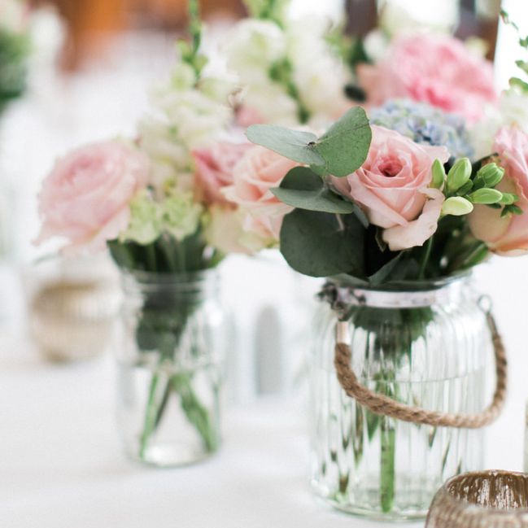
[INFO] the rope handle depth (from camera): 72.1 centimeters
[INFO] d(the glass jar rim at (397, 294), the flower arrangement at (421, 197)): 7.2 centimeters
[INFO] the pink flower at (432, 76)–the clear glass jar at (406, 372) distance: 25.9 centimeters
